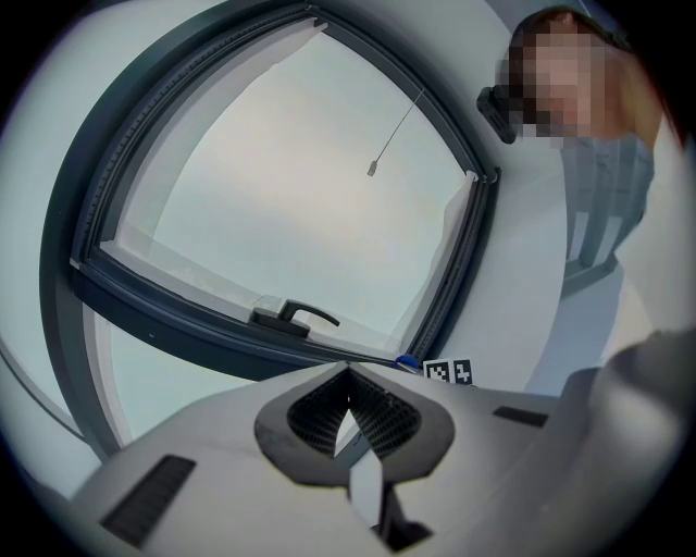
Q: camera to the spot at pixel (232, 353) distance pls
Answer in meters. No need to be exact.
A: roughly 0.22 m
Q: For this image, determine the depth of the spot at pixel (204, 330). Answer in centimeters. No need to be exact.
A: roughly 20 cm
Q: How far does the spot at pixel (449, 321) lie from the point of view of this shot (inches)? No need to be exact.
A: roughly 18 in
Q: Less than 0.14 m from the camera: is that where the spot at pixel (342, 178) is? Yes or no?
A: no
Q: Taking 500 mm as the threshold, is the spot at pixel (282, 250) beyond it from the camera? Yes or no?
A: no
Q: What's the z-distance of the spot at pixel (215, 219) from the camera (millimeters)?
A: roughly 235 mm
